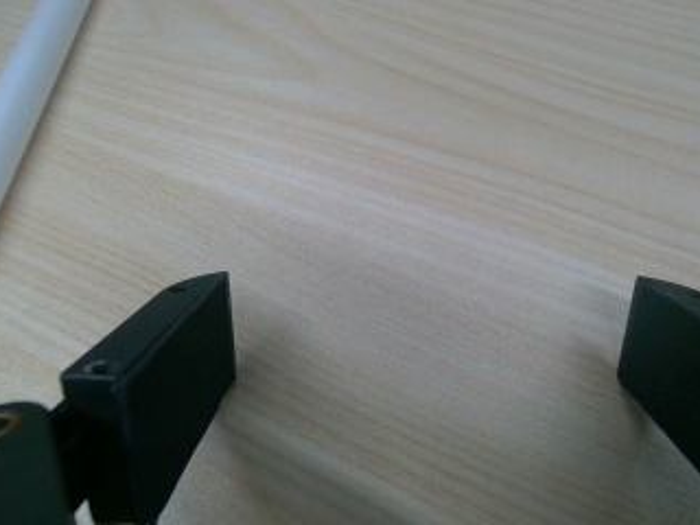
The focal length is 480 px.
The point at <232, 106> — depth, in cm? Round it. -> It's roughly 14 centimetres from the lens.
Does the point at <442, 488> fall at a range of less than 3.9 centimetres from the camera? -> No.
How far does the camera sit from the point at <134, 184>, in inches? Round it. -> About 5 inches.
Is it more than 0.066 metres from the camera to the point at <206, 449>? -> Yes.
